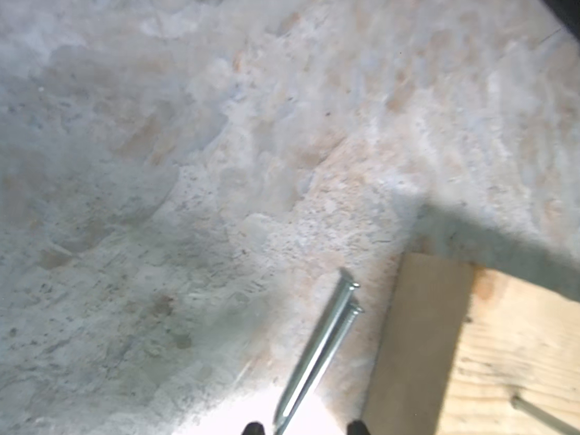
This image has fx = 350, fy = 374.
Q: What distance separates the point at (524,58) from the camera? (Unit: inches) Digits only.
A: 6.5
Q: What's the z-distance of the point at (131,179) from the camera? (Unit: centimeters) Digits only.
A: 11.6
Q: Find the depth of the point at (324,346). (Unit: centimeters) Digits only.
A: 13.4
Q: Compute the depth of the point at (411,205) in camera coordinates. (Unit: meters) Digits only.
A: 0.147
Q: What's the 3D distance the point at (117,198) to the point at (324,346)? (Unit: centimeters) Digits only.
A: 8.8
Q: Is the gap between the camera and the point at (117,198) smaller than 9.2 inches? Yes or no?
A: Yes.
